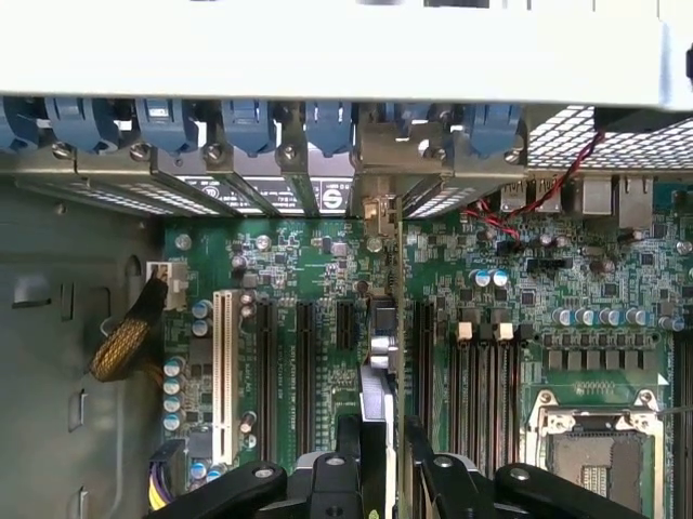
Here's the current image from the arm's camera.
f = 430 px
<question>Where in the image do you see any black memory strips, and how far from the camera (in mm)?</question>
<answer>[489, 378], 224 mm</answer>
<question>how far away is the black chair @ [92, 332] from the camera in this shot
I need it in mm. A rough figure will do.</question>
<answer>The camera can't see the black chair from here.</answer>
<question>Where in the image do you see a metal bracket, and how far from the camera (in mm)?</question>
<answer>[378, 205], 192 mm</answer>
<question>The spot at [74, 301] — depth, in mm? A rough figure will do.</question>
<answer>approximately 160 mm</answer>
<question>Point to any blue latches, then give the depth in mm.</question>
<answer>[248, 123], 102 mm</answer>
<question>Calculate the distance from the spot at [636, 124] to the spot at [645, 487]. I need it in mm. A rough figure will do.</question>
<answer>approximately 226 mm</answer>
